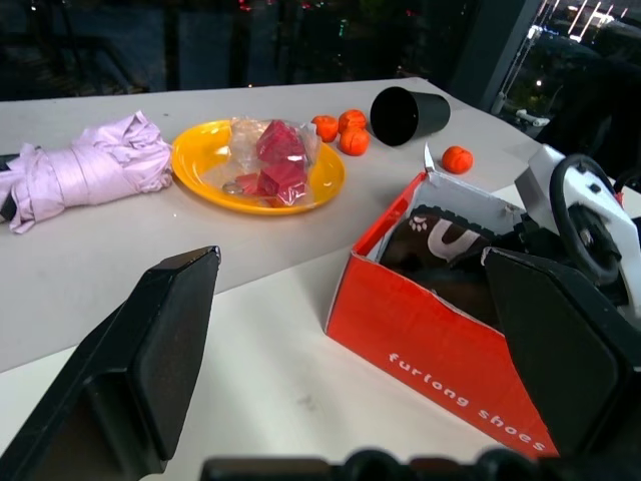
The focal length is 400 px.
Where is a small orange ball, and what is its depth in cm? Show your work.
Pixel: (457, 160)
Edges: (444, 154), (470, 167)
Apparent span = √((470 − 444)² + (167 − 154)²) = 29 px
Real span ≈ 4.2 cm
Depth = focal length × real span / apparent span = 400 × 4.2 / 29 = 57.9 cm
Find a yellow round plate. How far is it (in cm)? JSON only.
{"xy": [201, 147], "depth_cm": 45.1}
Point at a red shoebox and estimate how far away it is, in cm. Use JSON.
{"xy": [386, 318], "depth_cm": 25.4}
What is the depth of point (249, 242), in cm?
36.6
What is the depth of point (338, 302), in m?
0.271
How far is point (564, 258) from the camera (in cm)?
21.8
